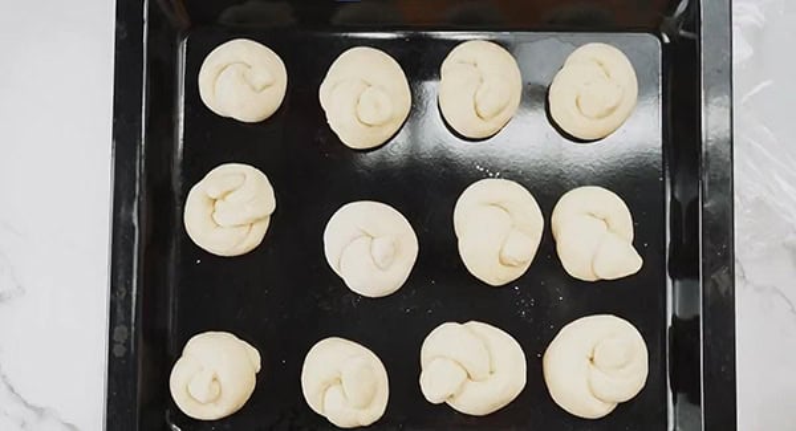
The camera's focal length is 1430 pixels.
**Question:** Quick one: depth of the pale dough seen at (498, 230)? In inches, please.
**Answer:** about 35.7 inches

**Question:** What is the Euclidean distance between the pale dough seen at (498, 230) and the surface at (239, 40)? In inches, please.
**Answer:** about 8.2 inches

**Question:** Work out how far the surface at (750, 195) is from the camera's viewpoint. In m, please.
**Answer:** about 0.958 meters

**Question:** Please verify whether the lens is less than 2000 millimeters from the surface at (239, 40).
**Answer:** yes

